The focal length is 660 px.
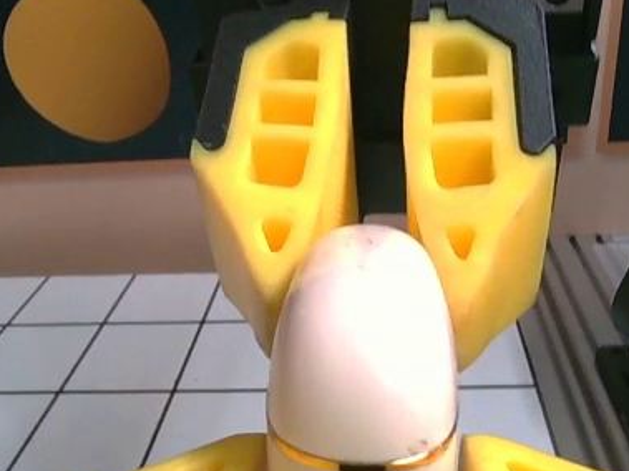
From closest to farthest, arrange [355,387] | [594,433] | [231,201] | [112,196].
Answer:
[355,387] < [231,201] < [594,433] < [112,196]

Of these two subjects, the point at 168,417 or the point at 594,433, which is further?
the point at 168,417

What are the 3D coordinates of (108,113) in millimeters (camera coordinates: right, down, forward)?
(-224, -134, 731)

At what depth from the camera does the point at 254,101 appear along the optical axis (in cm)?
12.1

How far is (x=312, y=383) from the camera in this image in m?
0.073

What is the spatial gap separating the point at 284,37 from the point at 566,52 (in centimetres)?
7.3

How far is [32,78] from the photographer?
2.364 ft

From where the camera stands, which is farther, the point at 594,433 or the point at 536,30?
the point at 594,433

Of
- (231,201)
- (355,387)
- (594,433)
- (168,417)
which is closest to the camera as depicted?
(355,387)

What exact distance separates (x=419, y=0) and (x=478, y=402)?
436 millimetres

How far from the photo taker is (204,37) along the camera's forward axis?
159 mm

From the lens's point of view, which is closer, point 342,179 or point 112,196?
point 342,179

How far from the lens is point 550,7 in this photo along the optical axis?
151 mm

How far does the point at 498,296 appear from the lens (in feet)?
0.341

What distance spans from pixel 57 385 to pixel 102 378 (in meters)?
0.038

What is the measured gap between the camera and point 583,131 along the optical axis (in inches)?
26.87

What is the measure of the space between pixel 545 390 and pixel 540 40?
0.452 meters

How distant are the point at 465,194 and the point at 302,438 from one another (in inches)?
1.95

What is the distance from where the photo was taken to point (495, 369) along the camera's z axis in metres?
0.546

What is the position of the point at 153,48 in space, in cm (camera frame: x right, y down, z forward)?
(-16.7, -19.5, 69.3)

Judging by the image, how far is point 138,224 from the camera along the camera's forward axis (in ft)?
2.591

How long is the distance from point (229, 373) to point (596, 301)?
35.3 centimetres

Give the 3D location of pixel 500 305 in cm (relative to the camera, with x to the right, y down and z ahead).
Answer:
(3.0, 1.2, 10.6)
